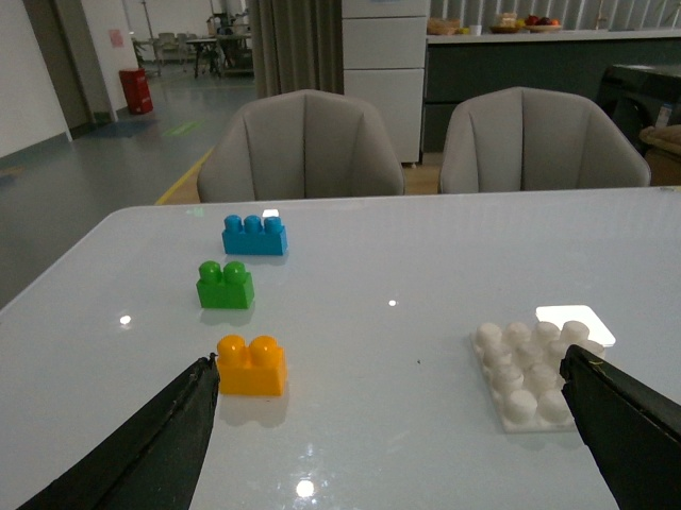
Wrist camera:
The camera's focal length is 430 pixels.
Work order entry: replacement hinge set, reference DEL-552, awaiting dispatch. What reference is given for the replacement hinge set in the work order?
The reference given is DEL-552.

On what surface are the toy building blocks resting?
They are resting on a glossy, white table.

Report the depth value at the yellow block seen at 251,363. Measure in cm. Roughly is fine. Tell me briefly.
I'd say 41 centimeters.

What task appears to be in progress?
A gripper appears to be about to handle toy building blocks, although the exact task is not clear.

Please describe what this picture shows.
The picture shows several colourful toy building blocks and a white studded piece on a glossy table, with two dark gripper fingers in the foreground and two upholstered chairs behind the table.

